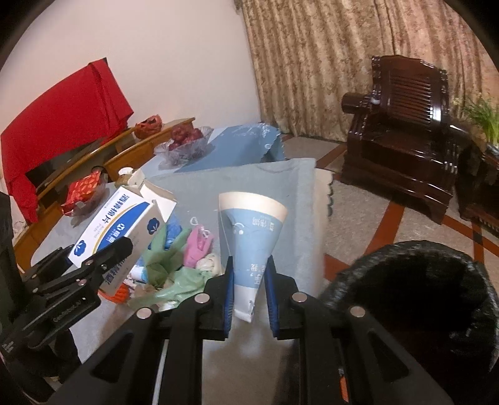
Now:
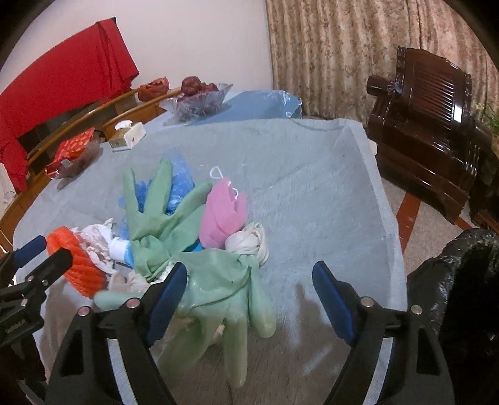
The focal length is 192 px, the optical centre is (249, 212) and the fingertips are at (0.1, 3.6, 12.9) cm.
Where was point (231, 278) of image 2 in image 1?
[194, 282]
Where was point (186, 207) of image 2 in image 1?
[176, 245]
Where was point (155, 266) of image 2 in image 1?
[160, 280]
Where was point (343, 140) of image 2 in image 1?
[290, 181]
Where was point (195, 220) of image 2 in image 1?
[181, 253]
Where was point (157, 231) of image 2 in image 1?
[160, 260]
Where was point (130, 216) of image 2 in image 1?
[143, 252]
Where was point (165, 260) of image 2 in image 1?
[165, 277]
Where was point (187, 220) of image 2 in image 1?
[177, 253]
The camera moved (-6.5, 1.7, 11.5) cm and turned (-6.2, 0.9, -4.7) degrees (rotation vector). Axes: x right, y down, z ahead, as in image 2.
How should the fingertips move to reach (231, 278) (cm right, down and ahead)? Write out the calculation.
In image 1: (194, 282)
Lens distortion: too large to triangulate
Depth ≈ 10.8 cm
Right of the camera ≈ -1.1 cm
Down from the camera ≈ 3.9 cm
From the fingertips = (right, down, depth) − fingertips = (-1.1, 3.9, 10.8) − (0.1, 3.6, 12.9) = (-1.2, 0.3, -2.1) cm
Between the fingers? yes
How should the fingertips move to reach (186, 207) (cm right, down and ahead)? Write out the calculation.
In image 1: (176, 245)
Lens distortion: too large to triangulate
Depth ≈ 19.0 cm
Right of the camera ≈ -6.4 cm
Down from the camera ≈ -0.5 cm
From the fingertips = (right, down, depth) − fingertips = (-6.4, -0.5, 19.0) − (0.1, 3.6, 12.9) = (-6.5, -4.1, 6.1) cm
Between the fingers? no
